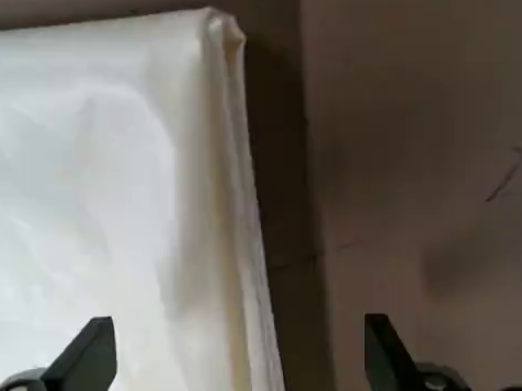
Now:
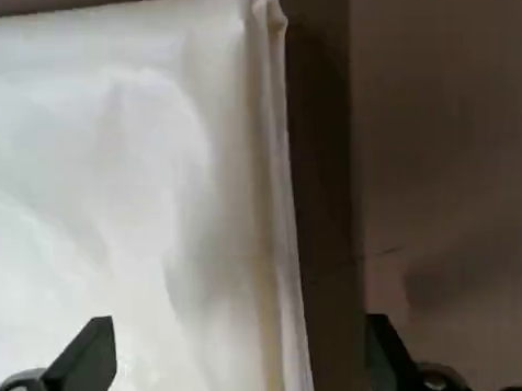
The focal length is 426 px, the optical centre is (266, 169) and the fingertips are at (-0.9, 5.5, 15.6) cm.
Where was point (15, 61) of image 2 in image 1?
out of view
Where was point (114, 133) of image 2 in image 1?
[90, 140]
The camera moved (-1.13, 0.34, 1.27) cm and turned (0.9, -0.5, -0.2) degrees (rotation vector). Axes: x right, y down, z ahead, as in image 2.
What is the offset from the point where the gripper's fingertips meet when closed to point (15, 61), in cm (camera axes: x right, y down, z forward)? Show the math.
Same point in image 1: out of view, so can't triangulate
Estimated depth ≈ 13.6 cm
Right of the camera = (x − centre x) × depth / focal length = (15 − 266) × 13.6 / 426 = -8.0 cm
Down from the camera = (y − centre y) × depth / focal length = (61 − 169) × 13.6 / 426 = -3.4 cm
Offset = (right, down, depth) − fingertips = (-8.0, -3.4, 13.6) − (-0.9, 5.5, 15.6) = (-7.1, -8.9, -2.0) cm
Would the fingertips close on that exact spot? no
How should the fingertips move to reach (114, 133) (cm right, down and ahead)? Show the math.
Same point in image 1: (90, 140)
Lens distortion: small
Corrected for the turn = (90, 140) rotated by (-0.9, 0.5, 0.2) degrees = (95, 146)
Shift in x = 95 − 114 = -19 px
Pixels from centre = 95 − 266 = -171 px
Depth = (focal length × move right − pixels from centre × move ahead) / shift = (426 × (-1.13) − (-171) × 1.27) / (-19) = (-481.38 − (-217.17)) / (-19) = -264.21 / (-19) = 13.9 cm
Right of the camera = (x − centre x) × depth / focal length = (114 − 266) × 13.9 / 426 = -5.0 cm
Down from the camera = (y − centre y) × depth / focal length = (133 − 169) × 13.9 / 426 = -1.2 cm
Offset = (right, down, depth) − fingertips = (-5.0, -1.2, 13.9) − (-0.9, 5.5, 15.6) = (-4.1, -6.7, -1.7) cm
Would the fingertips close on that exact spot? no
